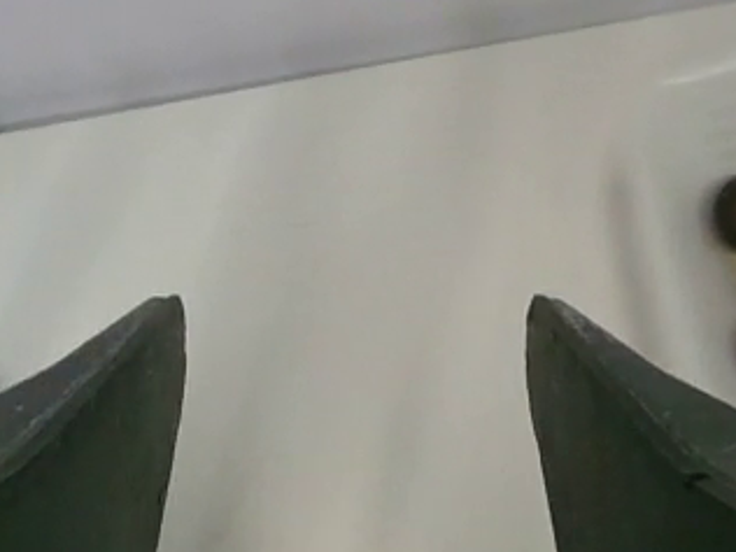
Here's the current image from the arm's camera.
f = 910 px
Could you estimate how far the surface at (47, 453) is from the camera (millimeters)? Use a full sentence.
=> The z-distance from the camera to the surface at (47, 453) is 88 mm.
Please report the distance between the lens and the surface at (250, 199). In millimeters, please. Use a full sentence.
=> The surface at (250, 199) appears at a camera distance of 732 mm.
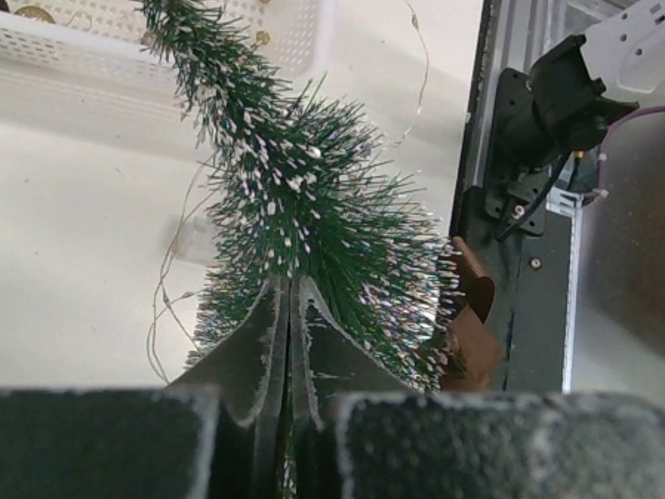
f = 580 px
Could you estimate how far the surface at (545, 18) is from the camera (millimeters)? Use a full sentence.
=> The z-distance from the camera to the surface at (545, 18) is 723 mm.
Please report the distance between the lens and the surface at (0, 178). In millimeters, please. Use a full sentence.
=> The surface at (0, 178) appears at a camera distance of 457 mm.
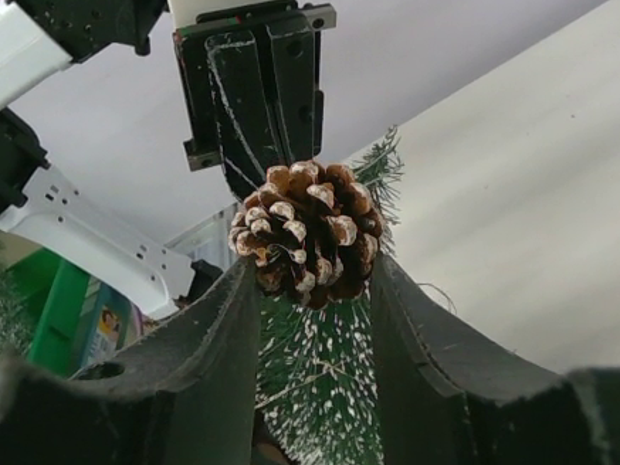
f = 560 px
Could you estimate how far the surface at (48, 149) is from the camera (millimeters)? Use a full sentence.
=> The z-distance from the camera to the surface at (48, 149) is 837 mm.
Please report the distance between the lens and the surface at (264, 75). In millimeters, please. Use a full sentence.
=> The surface at (264, 75) appears at a camera distance of 265 mm.
